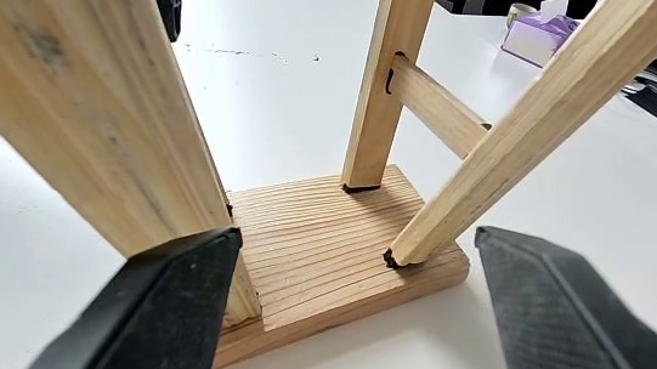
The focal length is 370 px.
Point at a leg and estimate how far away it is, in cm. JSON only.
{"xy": [405, 0], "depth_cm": 20.5}
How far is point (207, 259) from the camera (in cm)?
8.4
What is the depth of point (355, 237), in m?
0.27
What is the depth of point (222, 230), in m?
0.10
